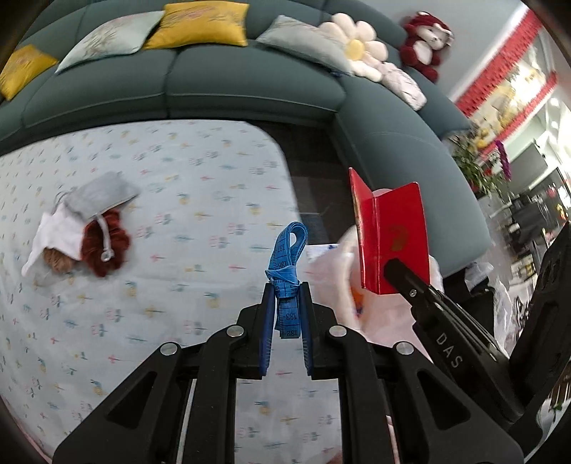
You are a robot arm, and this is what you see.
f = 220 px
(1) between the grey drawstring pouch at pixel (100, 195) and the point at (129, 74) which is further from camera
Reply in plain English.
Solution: Of the grey drawstring pouch at pixel (100, 195) and the point at (129, 74), the one sitting further away is the point at (129, 74).
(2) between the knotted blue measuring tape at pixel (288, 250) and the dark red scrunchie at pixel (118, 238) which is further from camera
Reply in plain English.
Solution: Of the knotted blue measuring tape at pixel (288, 250) and the dark red scrunchie at pixel (118, 238), the one sitting further away is the dark red scrunchie.
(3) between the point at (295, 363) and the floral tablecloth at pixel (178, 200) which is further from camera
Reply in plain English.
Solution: Of the point at (295, 363) and the floral tablecloth at pixel (178, 200), the one sitting further away is the floral tablecloth at pixel (178, 200).
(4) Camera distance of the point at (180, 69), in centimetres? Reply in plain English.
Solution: The depth of the point at (180, 69) is 52.3 centimetres.
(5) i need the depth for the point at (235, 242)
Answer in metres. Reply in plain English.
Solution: Looking through the camera, the point at (235, 242) is about 0.266 metres away.
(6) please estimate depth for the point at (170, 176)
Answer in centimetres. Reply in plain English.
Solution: The point at (170, 176) appears at a camera distance of 27.6 centimetres.
